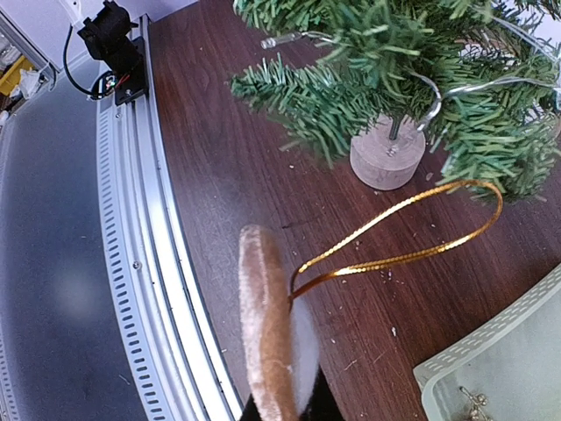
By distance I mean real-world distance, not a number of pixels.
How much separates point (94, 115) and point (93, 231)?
0.802 ft

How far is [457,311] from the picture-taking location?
271mm

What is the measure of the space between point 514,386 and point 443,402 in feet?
0.302

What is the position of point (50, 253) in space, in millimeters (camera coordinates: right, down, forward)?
(-387, 74, 381)

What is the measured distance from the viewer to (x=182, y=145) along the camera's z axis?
1.316ft

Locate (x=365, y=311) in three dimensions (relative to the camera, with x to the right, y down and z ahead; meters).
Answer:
(0.084, 0.107, 0.290)

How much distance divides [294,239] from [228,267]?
0.081m

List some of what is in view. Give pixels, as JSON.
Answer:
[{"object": "thin silvery wire", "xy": [438, 97]}]

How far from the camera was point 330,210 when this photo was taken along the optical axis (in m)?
0.333

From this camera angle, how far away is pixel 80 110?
0.487 meters

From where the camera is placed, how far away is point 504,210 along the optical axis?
0.296 meters

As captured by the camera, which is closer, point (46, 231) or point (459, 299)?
point (459, 299)

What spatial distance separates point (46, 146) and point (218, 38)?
41.8 cm

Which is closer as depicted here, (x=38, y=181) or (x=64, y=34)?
(x=38, y=181)

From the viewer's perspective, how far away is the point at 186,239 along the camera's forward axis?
0.350 meters

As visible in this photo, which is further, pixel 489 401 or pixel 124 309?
pixel 124 309

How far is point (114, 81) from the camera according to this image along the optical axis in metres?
0.488

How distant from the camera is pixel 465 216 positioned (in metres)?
0.303
